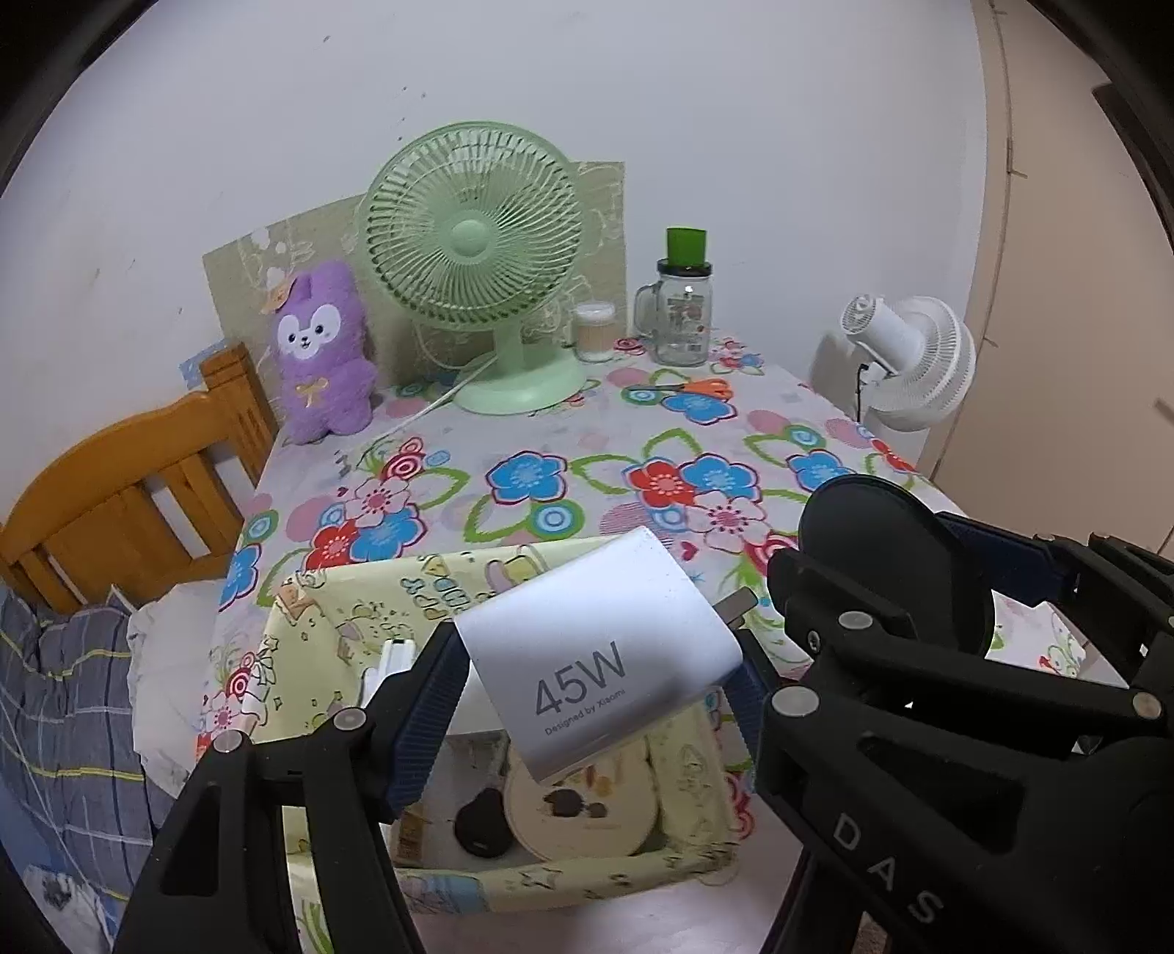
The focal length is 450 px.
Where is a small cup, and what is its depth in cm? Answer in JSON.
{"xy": [594, 329], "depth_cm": 58.0}
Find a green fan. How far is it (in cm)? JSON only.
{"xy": [478, 271], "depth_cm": 35.8}
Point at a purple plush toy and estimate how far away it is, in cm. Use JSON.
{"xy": [319, 353], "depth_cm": 44.0}
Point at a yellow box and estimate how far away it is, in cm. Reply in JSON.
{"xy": [329, 631], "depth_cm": 22.1}
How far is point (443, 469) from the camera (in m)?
0.435
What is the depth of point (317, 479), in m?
0.437
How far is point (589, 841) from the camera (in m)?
0.171
